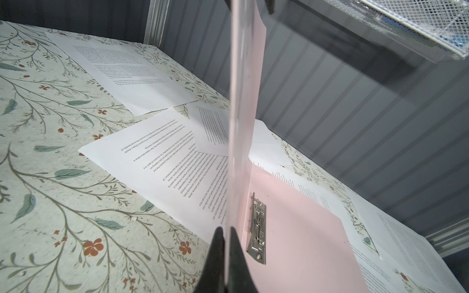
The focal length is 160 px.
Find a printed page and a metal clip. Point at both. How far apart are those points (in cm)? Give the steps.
Printed page: pixel (149, 155), depth ≈ 26.0 cm
Metal clip: pixel (256, 236), depth ≈ 24.2 cm
Offset in the image plane ≈ 20.0 cm
Depth offset = 26.0 − 24.2 = 1.8 cm
Distance = √(offset in the image plane² + depth offset²) = √(20.0² + 1.8²) = 20.1 cm
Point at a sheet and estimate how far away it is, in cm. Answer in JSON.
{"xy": [140, 86], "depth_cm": 39.9}
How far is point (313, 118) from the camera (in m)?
0.556
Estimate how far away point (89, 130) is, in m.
0.242
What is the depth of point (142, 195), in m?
0.209
